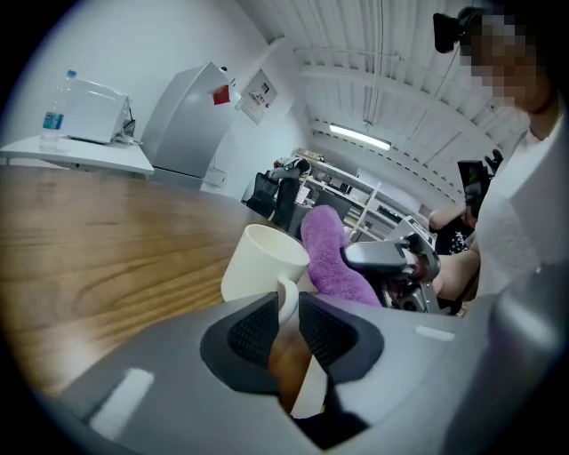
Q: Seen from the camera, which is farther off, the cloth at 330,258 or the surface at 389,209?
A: the surface at 389,209
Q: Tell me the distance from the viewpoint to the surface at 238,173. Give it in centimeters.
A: about 194.7 cm
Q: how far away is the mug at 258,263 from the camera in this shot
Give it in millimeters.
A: about 125 mm
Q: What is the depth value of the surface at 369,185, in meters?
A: about 2.496 m
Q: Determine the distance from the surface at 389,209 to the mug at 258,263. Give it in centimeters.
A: about 409.2 cm
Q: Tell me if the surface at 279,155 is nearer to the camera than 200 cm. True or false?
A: false
